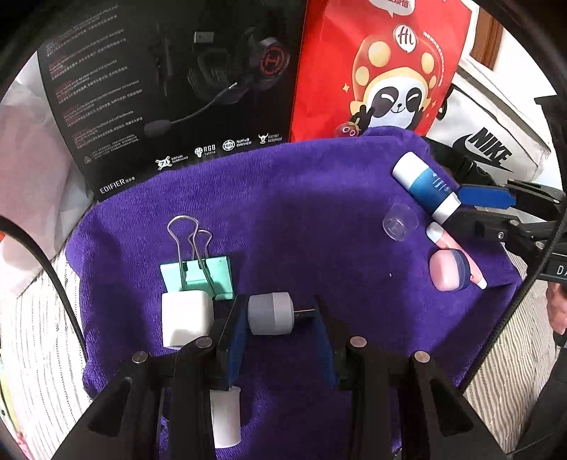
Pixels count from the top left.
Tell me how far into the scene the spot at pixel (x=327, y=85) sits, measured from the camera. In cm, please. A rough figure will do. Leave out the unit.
15

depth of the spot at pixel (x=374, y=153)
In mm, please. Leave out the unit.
189

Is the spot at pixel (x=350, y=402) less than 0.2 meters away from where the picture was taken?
yes

